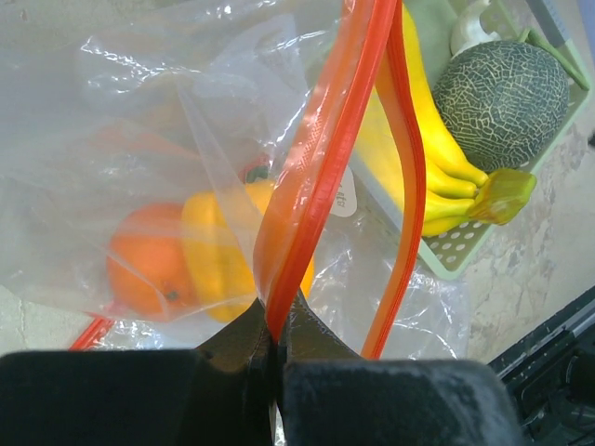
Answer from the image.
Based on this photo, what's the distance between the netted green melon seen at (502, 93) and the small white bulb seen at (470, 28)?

I'd say 0.135 m.

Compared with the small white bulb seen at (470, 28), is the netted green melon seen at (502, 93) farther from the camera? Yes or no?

No.

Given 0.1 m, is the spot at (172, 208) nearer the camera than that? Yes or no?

No.

